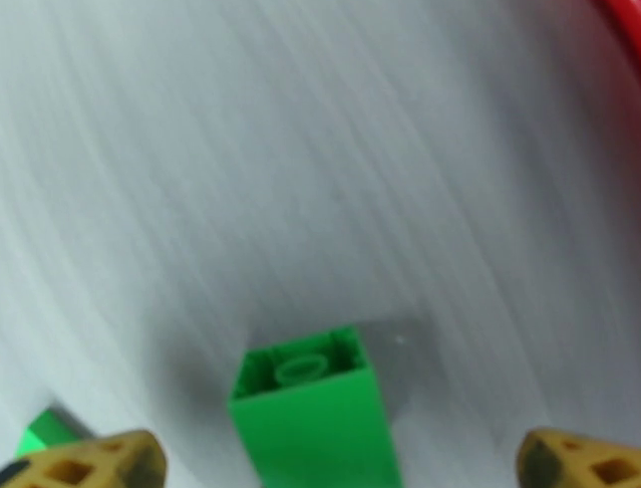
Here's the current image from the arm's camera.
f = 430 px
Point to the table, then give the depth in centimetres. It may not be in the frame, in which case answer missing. (251, 146), 10.6 centimeters
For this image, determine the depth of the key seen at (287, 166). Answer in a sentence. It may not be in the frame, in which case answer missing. missing
